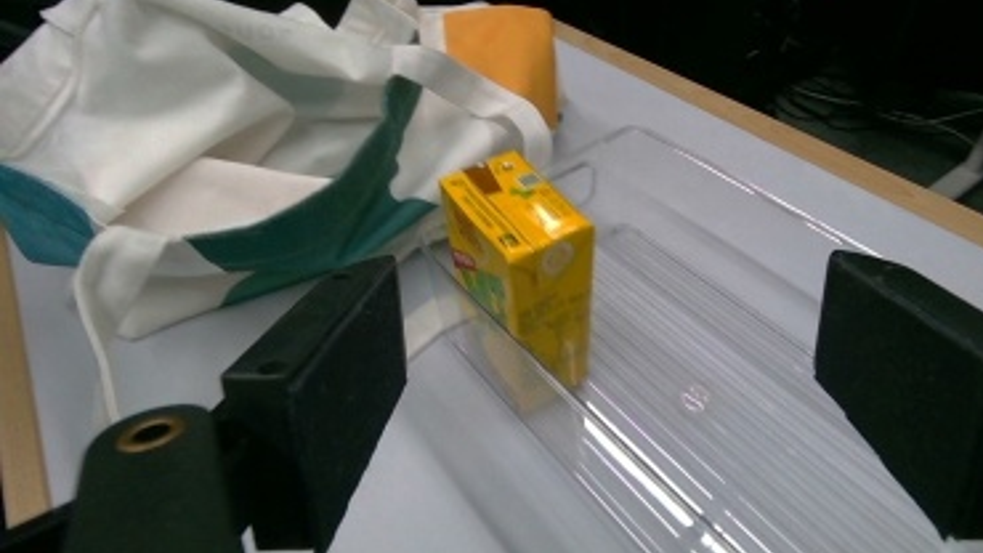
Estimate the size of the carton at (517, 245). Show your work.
Physical size ≈ 8.9 cm
Edge pixels: (448, 176), (589, 317)
Size in pixels = √((589 - 448)² + (317 - 176)²) = 199 px
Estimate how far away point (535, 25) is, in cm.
41.5
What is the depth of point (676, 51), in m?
1.786
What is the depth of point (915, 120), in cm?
184.2
